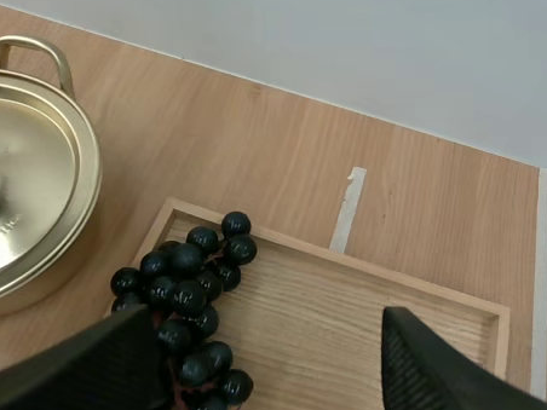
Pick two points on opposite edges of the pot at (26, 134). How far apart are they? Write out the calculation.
Physical span: about 18.0 cm
Edge pixels: (16, 35), (16, 309)
Span in pixels = 309 - 35 = 274 px
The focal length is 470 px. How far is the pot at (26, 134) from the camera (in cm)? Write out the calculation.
Depth = focal length * physical span / span in pixels = 470 * 18.0 / 274 = 30.9 cm
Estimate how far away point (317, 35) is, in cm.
37.1
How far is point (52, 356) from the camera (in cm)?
8.7
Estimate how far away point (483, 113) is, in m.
0.390
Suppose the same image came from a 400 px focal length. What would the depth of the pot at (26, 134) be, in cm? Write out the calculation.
Depth = focal length * physical span / span in pixels = 400 * 18.0 / 274 = 26.3 cm
